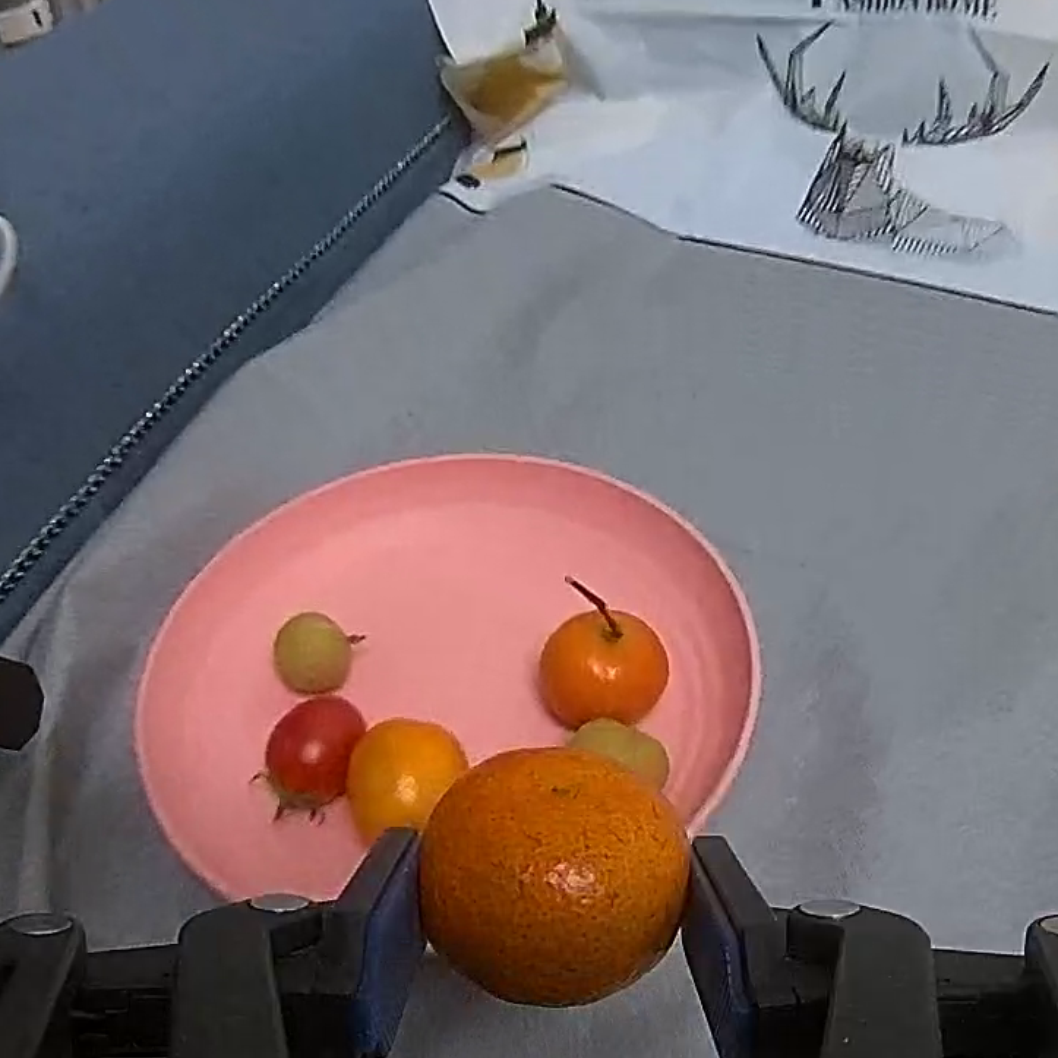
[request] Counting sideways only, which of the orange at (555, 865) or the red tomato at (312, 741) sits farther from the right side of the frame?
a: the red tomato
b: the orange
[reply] a
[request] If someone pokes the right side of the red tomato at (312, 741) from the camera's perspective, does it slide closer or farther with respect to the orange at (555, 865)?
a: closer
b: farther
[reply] b
